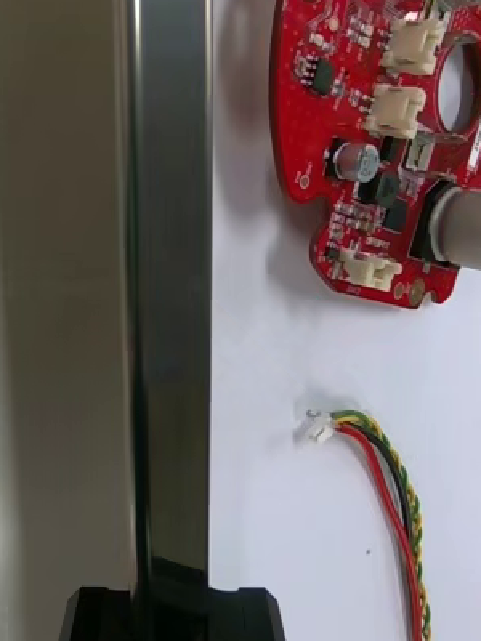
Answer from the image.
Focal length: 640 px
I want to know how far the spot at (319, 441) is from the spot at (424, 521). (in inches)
2.3 inches or so.
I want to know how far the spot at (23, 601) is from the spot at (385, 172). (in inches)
4.4 inches or so.
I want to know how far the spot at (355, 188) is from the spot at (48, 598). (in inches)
4.1 inches or so.
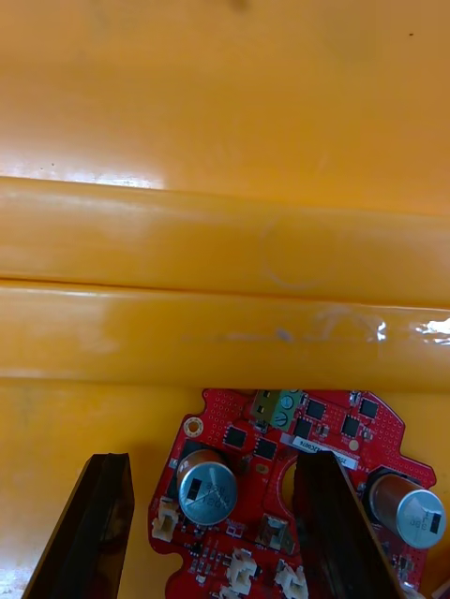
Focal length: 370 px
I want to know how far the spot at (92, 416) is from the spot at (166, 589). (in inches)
2.2 inches or so.
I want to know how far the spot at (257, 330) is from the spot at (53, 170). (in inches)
3.7 inches or so.
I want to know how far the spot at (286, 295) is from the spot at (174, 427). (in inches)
3.1 inches or so.
